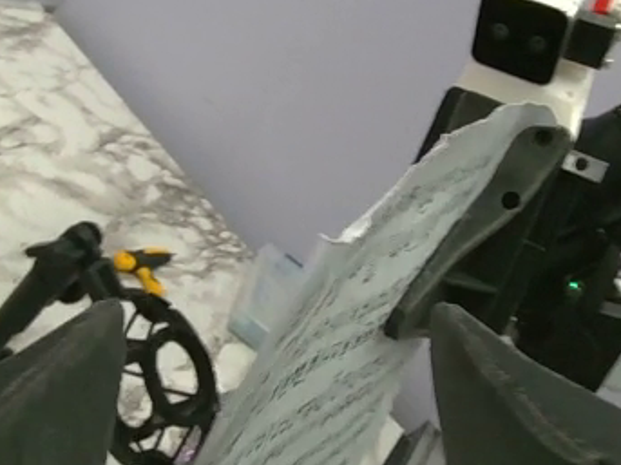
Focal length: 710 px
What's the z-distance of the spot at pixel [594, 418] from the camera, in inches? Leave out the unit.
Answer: 3.4
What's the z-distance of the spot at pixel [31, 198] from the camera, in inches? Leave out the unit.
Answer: 26.0
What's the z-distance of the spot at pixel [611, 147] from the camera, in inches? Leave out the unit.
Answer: 14.4
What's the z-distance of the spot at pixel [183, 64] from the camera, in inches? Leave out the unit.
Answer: 35.9
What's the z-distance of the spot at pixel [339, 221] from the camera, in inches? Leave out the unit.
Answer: 34.1
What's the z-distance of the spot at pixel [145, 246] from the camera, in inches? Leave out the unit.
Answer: 29.0
